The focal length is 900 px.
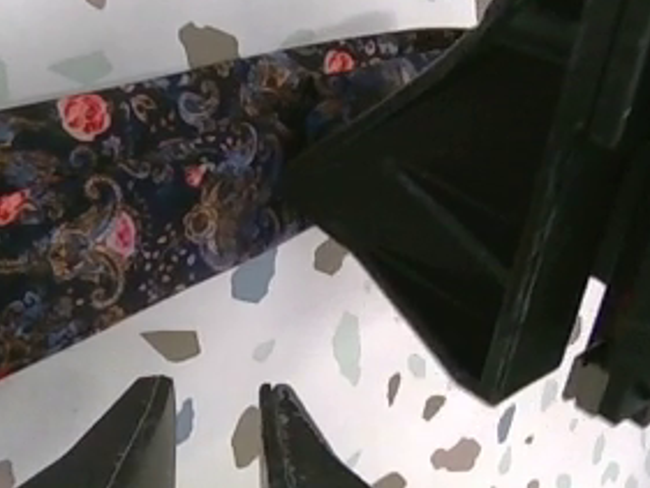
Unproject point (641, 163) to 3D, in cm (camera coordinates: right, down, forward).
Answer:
(5.0, -1.3, 14.5)

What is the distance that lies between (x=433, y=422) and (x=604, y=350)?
15.8cm

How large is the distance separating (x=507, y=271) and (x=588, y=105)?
0.041 m

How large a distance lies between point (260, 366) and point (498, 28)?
0.393ft

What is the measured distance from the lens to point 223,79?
212 millimetres

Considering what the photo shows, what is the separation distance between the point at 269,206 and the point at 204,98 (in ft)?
0.102

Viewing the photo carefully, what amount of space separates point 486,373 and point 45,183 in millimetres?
90

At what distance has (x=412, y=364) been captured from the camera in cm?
29.0

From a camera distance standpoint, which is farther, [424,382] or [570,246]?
[424,382]

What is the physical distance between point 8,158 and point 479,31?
0.293 ft

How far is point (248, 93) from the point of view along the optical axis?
8.55 inches

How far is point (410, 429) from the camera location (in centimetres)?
29.2

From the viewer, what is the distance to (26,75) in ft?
0.580

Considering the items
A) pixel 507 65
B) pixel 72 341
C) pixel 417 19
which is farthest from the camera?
pixel 417 19

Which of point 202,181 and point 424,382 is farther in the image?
point 424,382

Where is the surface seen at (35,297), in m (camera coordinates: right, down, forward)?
(-0.056, 0.010, 0.170)

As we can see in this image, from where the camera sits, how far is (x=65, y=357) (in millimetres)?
189

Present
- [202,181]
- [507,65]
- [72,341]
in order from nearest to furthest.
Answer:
[507,65]
[72,341]
[202,181]

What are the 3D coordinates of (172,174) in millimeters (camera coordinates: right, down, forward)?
(-33, -15, 195)

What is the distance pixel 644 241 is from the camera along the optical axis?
149 millimetres

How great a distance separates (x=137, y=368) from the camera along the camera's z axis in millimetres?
204

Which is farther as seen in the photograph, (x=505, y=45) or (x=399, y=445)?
(x=399, y=445)

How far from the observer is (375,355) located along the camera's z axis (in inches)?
10.80
